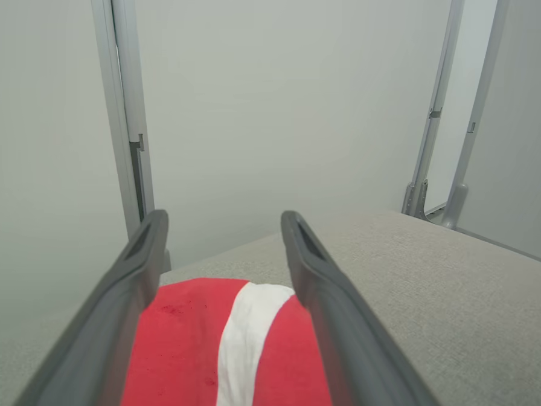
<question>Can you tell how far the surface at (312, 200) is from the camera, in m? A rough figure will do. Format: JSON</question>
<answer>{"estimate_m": 0.89}</answer>
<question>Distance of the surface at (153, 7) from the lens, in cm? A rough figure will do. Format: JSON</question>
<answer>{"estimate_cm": 47}</answer>
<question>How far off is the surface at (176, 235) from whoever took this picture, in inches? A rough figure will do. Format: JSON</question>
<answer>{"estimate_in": 26}</answer>
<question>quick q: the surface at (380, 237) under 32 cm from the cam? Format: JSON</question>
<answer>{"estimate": false}</answer>
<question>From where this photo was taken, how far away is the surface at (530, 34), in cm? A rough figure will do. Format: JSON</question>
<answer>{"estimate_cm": 86}</answer>
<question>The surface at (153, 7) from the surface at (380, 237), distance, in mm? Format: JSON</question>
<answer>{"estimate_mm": 541}</answer>
